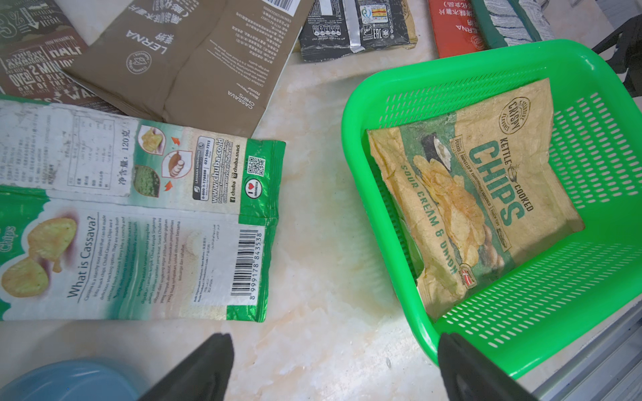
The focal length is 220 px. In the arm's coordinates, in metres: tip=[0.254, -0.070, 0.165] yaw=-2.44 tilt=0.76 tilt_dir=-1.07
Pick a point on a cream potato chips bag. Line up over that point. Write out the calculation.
Cream potato chips bag: at (487, 209)
Where the gripper would land: (300, 301)
Error right in the image ~ 0.225 m
Error up in the image ~ 0.099 m
Image right, in the arm's axes = (cos(yaw), sin(yaw)) = (cos(-2.44), sin(-2.44)) = (-0.764, -0.645)
Image up, in the arm's axes = (-sin(yaw), cos(yaw)) = (0.645, -0.764)
Move = error right * image right + error up * image up = 0.225 * (-0.764, -0.645) + 0.099 * (0.645, -0.764) = (-0.108, -0.221) m
Goal = tip + move = (0.254, -0.070) + (-0.108, -0.221) = (0.146, -0.291) m
Length of the move = sqrt((-0.108)**2 + (-0.221)**2) = 0.246 m
Already lined up (within 0.02 m)? 0.246 >= 0.02, so no
